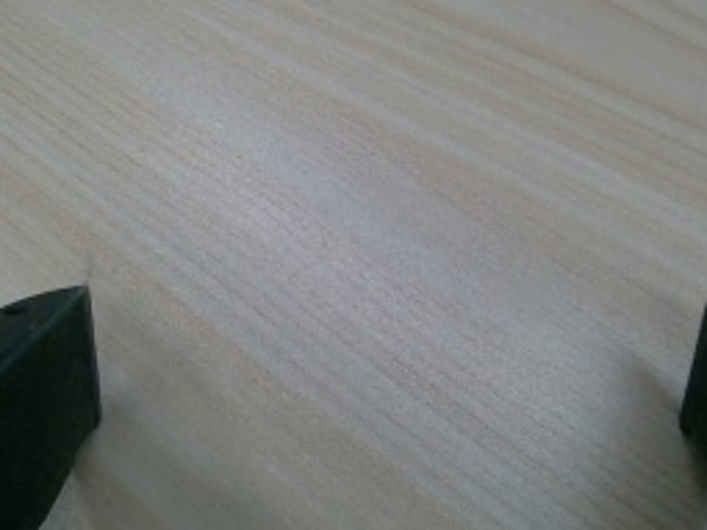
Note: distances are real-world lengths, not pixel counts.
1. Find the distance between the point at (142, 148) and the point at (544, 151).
They're about 8.1 cm apart.
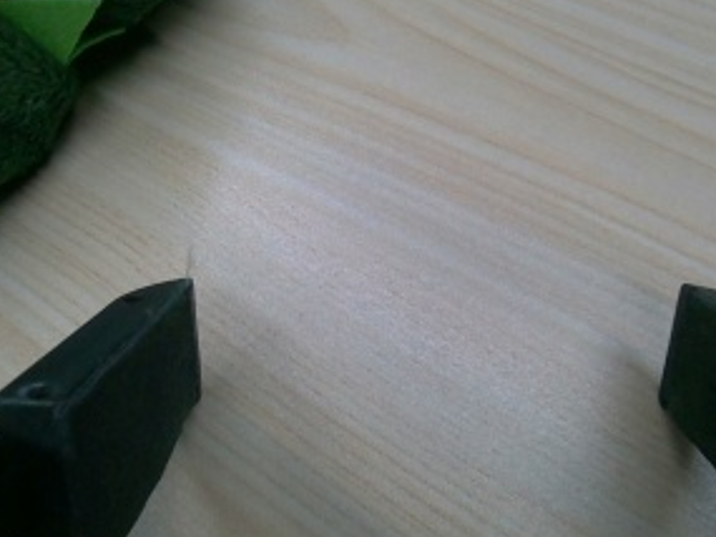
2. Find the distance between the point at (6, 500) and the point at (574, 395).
They're about 8.7 cm apart.
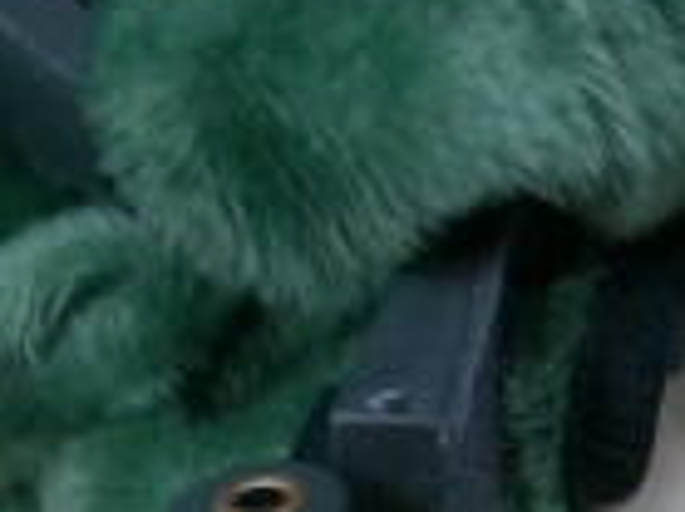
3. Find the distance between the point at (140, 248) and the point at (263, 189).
They're about 2.3 cm apart.
